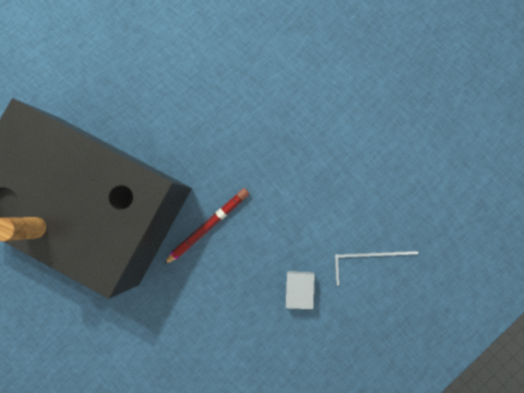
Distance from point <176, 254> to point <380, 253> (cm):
19.8
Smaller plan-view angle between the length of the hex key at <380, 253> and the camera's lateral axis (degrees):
2
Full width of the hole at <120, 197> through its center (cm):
2.1
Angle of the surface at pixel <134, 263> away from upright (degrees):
0
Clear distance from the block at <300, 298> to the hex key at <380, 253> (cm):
2.2
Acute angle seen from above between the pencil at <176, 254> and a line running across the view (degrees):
41
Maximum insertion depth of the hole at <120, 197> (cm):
3.7
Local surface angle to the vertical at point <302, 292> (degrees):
90
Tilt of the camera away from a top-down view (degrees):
6
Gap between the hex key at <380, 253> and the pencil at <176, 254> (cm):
10.2
